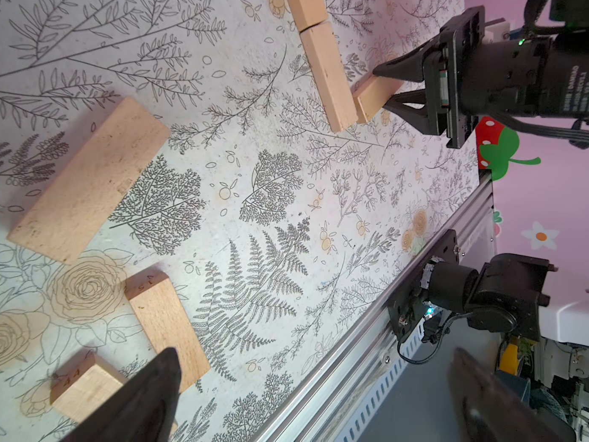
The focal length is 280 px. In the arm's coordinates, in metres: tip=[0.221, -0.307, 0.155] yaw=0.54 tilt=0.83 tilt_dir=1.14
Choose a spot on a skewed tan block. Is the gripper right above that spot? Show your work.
Skewed tan block: at (57, 228)
Where the gripper would land: (180, 268)
Error right in the image ≈ -0.064 m
Error up in the image ≈ 0.034 m
Image right, in the arm's axes = (cos(yaw), sin(yaw)) = (cos(0.54), sin(0.54)) = (0.858, 0.514)
Image up, in the arm's axes = (-sin(yaw), cos(yaw)) = (-0.514, 0.858)
Move = error right × image right + error up × image up = -0.064 × (0.858, 0.514) + 0.034 × (-0.514, 0.858) = (-0.072, -0.004) m
New position = tip + move = (0.221, -0.307) + (-0.072, -0.004) = (0.149, -0.311) m
Length of the move = √((-0.072)² + (-0.004)²) = 0.072 m
Lined up (within 0.02 m)? 0.072 ≥ 0.02, so no
